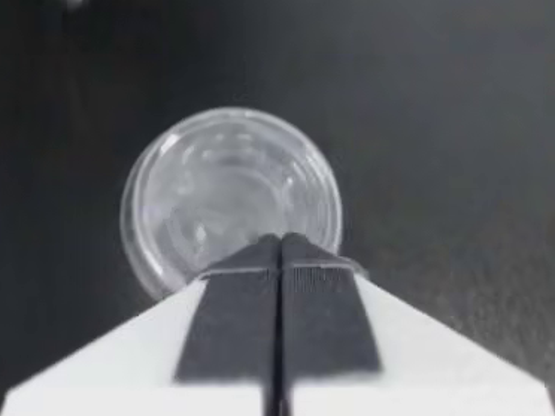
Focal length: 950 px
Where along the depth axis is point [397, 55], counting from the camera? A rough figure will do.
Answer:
0.24m.
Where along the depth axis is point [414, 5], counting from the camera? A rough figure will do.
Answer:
0.25m.
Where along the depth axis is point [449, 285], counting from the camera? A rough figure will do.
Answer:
0.23m.
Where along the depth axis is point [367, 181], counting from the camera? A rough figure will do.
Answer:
0.23m.
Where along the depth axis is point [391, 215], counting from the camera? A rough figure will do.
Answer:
0.23m.
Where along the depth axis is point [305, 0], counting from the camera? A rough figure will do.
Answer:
0.24m.
